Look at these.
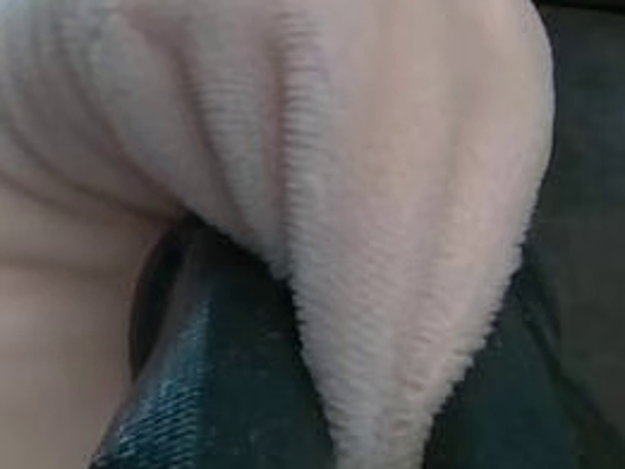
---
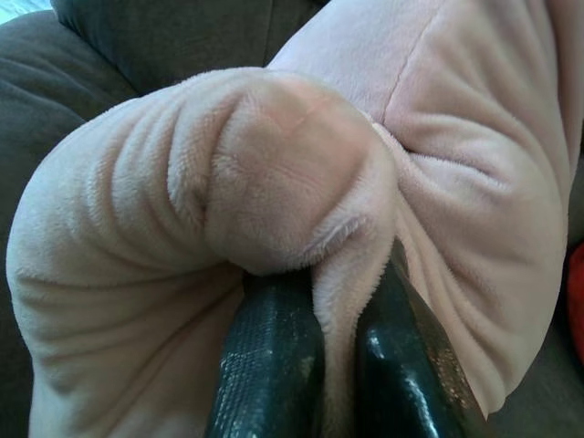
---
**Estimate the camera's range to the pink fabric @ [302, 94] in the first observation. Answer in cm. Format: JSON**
{"result_cm": 6.7}

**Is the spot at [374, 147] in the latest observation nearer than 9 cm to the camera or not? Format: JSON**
{"result": true}

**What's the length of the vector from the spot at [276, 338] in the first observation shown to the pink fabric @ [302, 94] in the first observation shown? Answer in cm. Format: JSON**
{"result_cm": 1.7}

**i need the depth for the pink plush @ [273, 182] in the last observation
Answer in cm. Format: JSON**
{"result_cm": 6.1}

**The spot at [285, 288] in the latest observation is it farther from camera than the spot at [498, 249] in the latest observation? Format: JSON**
{"result": false}

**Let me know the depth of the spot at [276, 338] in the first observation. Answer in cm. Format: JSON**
{"result_cm": 6.6}

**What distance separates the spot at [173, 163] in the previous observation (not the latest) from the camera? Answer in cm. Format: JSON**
{"result_cm": 7.7}

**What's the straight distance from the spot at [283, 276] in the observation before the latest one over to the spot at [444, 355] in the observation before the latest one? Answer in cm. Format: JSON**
{"result_cm": 1.3}

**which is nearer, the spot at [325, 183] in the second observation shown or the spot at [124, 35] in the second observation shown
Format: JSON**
{"result": "spot at [325, 183] in the second observation shown"}

